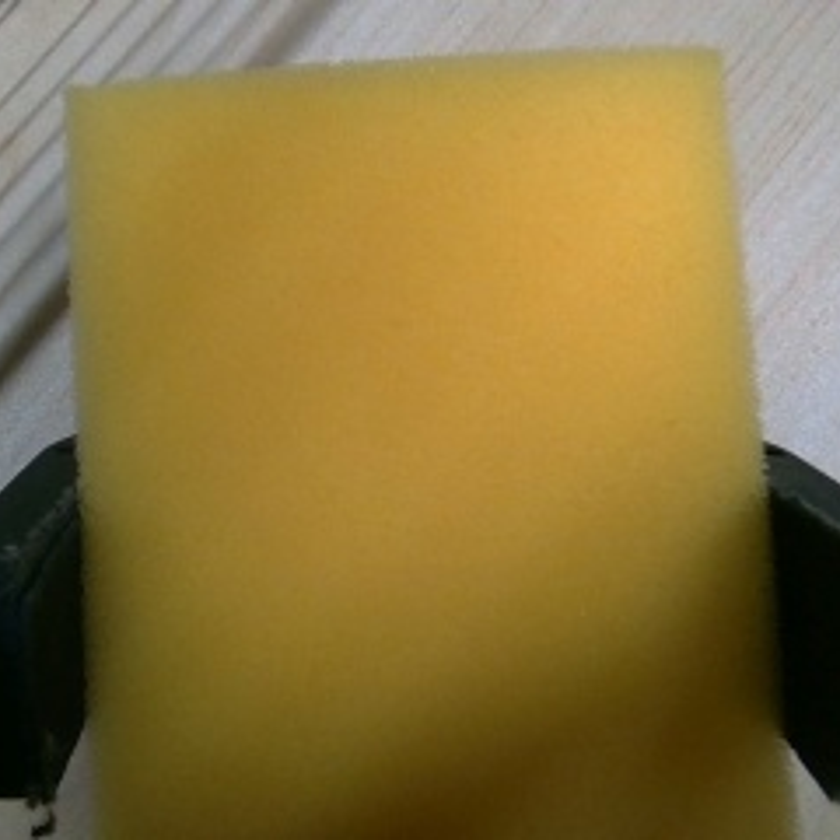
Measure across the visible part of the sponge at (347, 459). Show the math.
Real size ≈ 6.7 cm
Endpoints: (84, 472), (759, 441)
Size in the image = √((759 - 84)² + (472 - 441)²) = 676 px
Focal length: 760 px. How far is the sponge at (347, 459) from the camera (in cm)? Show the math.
Distance from the camera = focal length × real size / size in the image = 760 × 6.7 / 676 = 7.5 cm
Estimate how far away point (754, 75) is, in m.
0.112
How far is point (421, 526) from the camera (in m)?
0.071
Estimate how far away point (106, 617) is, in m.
0.075
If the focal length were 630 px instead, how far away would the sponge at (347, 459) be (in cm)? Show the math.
Distance from the camera = focal length × real size / size in the image = 630 × 6.7 / 676 = 6.2 cm
